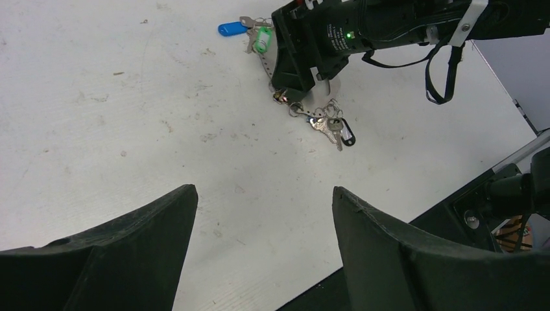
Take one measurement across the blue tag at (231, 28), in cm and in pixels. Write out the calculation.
True span ~ 4.6 cm
Edges: (218, 31), (246, 26)
Apparent span = sqrt((246 - 218)**2 + (31 - 26)**2) = 28 px
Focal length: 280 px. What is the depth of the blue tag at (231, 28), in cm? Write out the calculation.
Depth = focal length * true span / apparent span = 280 * 4.6 / 28 = 46.0 cm
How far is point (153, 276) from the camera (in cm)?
9.7
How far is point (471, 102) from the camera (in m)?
0.55
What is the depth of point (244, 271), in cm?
32.6
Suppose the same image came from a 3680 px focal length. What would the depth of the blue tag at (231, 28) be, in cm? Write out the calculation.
Depth = focal length * true span / apparent span = 3680 * 4.6 / 28 = 604.6 cm
